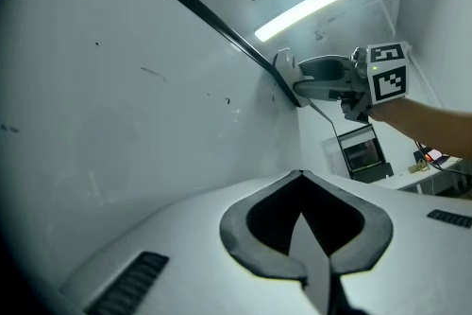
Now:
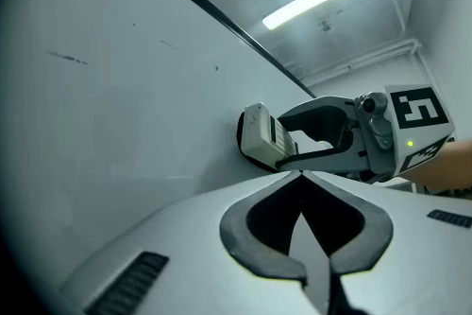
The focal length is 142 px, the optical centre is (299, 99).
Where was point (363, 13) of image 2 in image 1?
[354, 20]
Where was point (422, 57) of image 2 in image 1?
[413, 59]
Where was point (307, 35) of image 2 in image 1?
[300, 45]
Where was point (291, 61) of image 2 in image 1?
[284, 72]
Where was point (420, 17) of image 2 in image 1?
[409, 20]
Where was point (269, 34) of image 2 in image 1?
[261, 46]
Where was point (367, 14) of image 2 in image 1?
[358, 21]
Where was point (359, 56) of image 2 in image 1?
hidden
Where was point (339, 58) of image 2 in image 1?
hidden
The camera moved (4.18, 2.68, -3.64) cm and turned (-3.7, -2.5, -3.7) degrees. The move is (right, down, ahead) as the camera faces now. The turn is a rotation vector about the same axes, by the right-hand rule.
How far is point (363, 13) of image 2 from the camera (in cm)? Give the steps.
In image 1: (354, 20)
Lens distortion: too large to triangulate
Depth by eye ≈ 221.4 cm
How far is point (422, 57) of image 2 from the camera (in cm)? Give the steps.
In image 1: (413, 59)
Lens distortion: too large to triangulate
Depth by eye ≈ 224.3 cm
